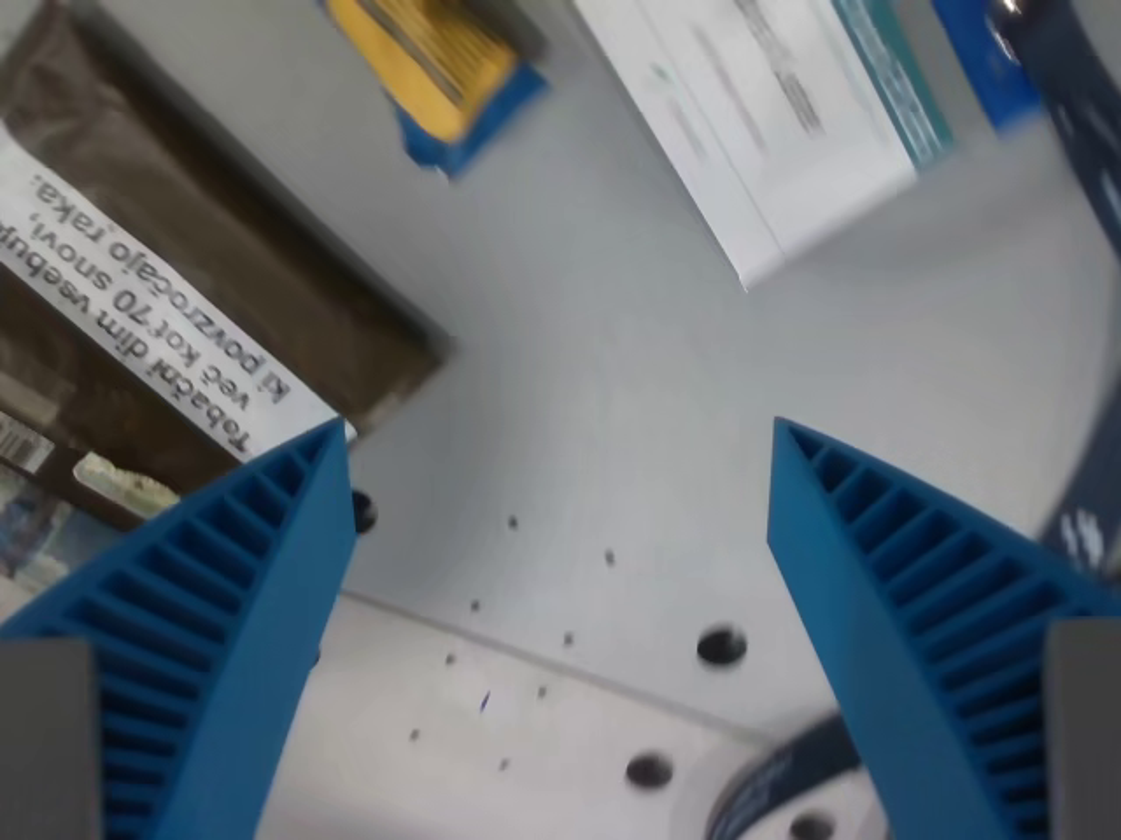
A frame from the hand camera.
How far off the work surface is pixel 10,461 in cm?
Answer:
It's 2.6 cm up.
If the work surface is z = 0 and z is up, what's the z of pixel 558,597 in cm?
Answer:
It's 0.0 cm up.
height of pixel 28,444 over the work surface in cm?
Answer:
It's 2.2 cm up.
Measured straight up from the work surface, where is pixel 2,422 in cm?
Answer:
It's 2.2 cm up.
